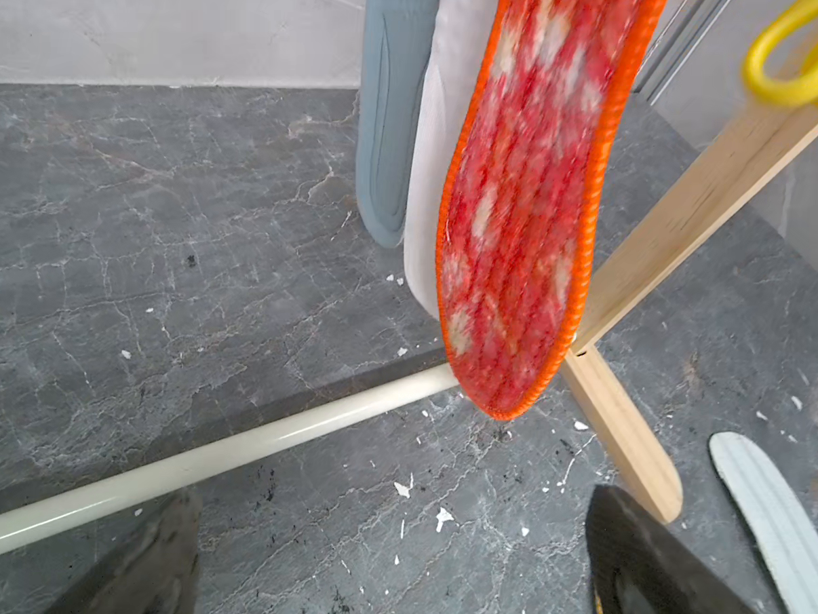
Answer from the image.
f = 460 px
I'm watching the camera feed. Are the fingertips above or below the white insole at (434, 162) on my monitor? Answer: In the photo, the fingertips are below the white insole at (434, 162).
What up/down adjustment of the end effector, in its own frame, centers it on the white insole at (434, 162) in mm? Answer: Roughly 36 mm up.
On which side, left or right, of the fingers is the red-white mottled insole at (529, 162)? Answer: I'd say right.
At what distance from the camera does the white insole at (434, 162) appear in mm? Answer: Depth: 205 mm.
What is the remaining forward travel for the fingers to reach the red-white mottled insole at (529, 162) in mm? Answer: Approximately 99 mm.
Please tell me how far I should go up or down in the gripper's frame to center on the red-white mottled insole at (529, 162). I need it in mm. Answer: Offset is 47 mm up.
